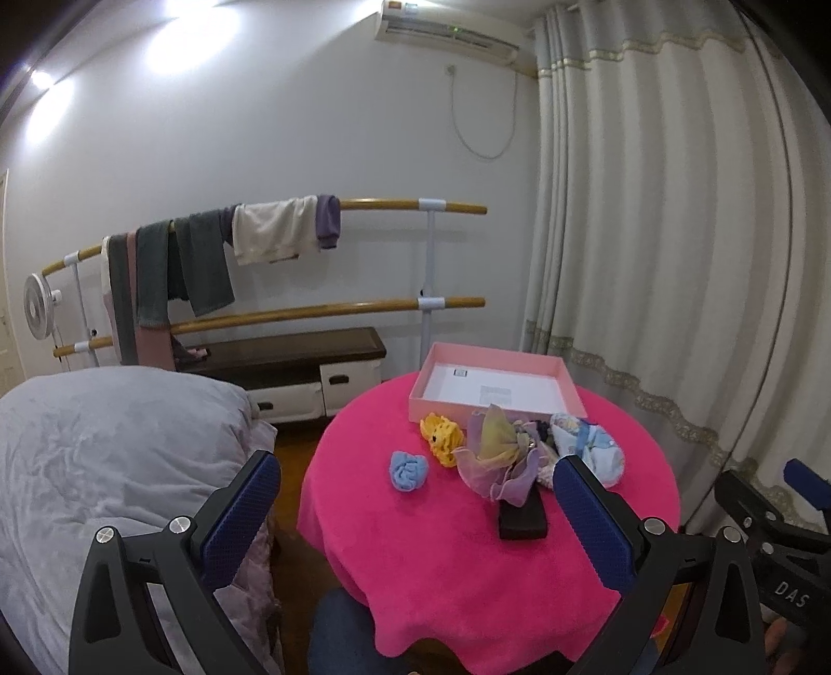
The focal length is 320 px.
Question: The empty pink box or the purple-yellow gauze bow: which one is nearer the camera?
(A) the empty pink box (B) the purple-yellow gauze bow
Answer: (B) the purple-yellow gauze bow

Question: Quick one: depth of the pink cloth at x=442, y=545?
(A) 591 millimetres (B) 308 millimetres (C) 161 millimetres
Answer: (B) 308 millimetres

Question: Do you know how wide the blue rolled cloth at x=409, y=470 is?
(A) 99 millimetres (B) 49 millimetres (C) 142 millimetres (D) 69 millimetres
Answer: (B) 49 millimetres

Question: Estimate the distance from the camera to the low bench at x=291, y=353.
(A) 990 millimetres (B) 1471 millimetres
Answer: (B) 1471 millimetres

Question: Which one's further back, the black case or the blue rolled cloth at x=409, y=470?
(A) the blue rolled cloth (B) the black case
Answer: (A) the blue rolled cloth

